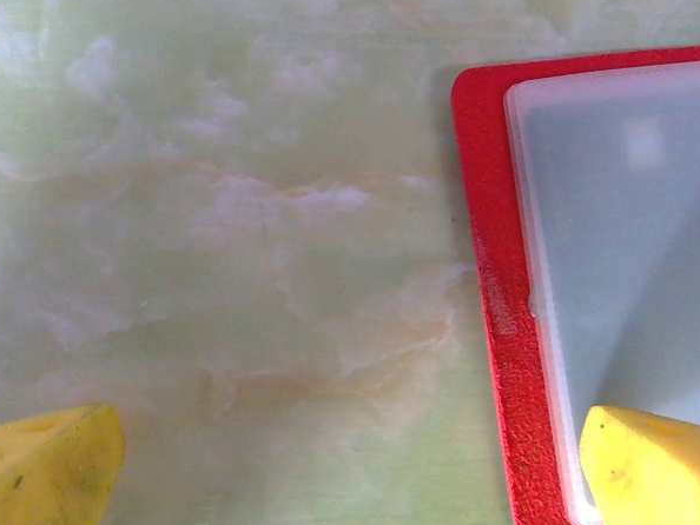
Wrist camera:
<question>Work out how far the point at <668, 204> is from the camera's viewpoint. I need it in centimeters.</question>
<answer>About 10.4 centimeters.</answer>
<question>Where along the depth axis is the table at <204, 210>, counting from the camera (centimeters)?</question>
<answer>About 10.6 centimeters.</answer>
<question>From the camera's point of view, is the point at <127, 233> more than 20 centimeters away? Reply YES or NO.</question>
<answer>NO.</answer>
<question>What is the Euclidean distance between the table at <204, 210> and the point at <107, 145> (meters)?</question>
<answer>About 0.027 meters.</answer>
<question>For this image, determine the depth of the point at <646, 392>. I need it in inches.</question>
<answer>About 4.0 inches.</answer>
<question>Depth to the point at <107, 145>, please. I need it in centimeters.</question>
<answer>About 10.6 centimeters.</answer>
